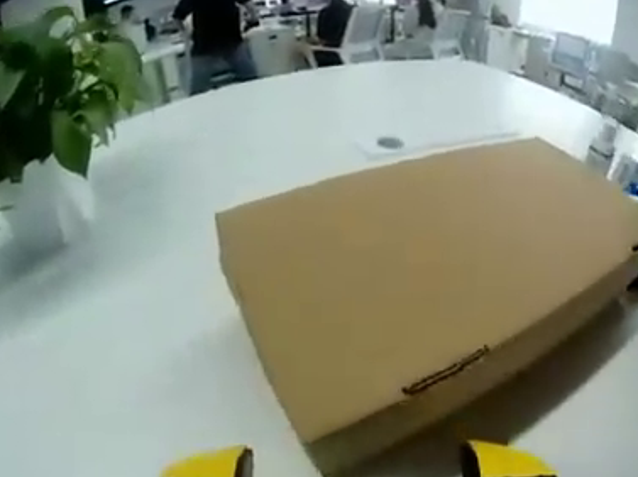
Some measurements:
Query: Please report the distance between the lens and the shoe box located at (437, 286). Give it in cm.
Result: 15.7 centimetres
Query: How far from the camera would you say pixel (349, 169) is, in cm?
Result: 43.6 centimetres
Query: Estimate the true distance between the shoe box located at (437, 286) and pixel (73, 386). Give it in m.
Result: 0.287 metres
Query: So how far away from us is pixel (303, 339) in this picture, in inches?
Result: 5.7 inches
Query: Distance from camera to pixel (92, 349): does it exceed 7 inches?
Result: yes
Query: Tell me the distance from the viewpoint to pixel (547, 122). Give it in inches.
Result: 23.0 inches
